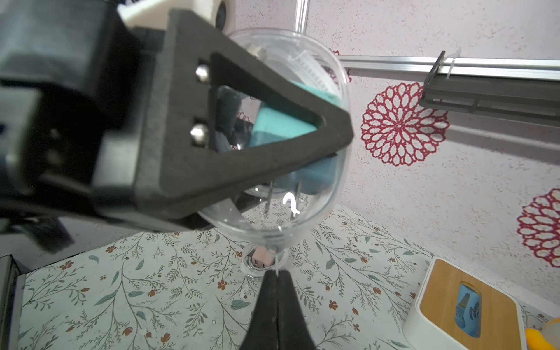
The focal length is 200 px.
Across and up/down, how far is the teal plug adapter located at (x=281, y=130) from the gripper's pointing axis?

right: 0.1 cm / up: 6.6 cm

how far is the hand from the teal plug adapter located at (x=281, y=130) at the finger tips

6.8 cm

